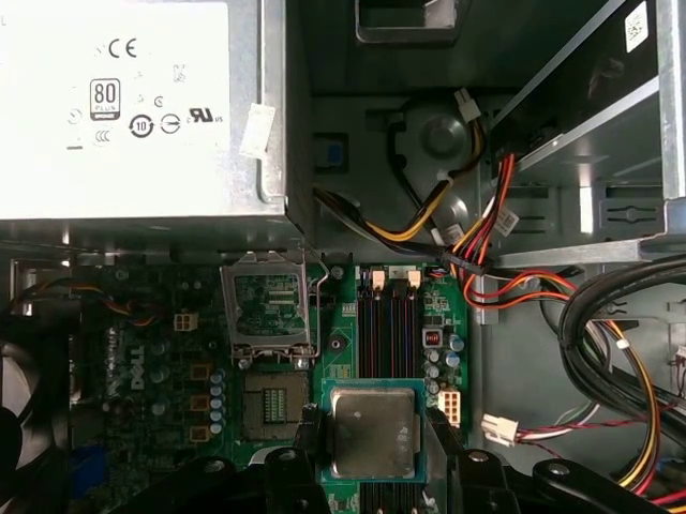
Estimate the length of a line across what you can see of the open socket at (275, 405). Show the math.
Actual size ≈ 4.0 cm
Opposite edges: (275, 373), (275, 439)
Size in pixels = 439 - 373 = 66 px
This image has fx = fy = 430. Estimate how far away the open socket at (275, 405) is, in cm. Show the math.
Depth = focal length · actual size / size in pixels = 430 · 4.0 / 66 = 26.1 cm
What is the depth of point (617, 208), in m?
0.266
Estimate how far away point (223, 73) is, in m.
0.119
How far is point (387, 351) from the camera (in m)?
0.252
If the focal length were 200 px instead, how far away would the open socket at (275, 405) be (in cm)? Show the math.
Depth = focal length · actual size / size in pixels = 200 · 4.0 / 66 = 12.1 cm
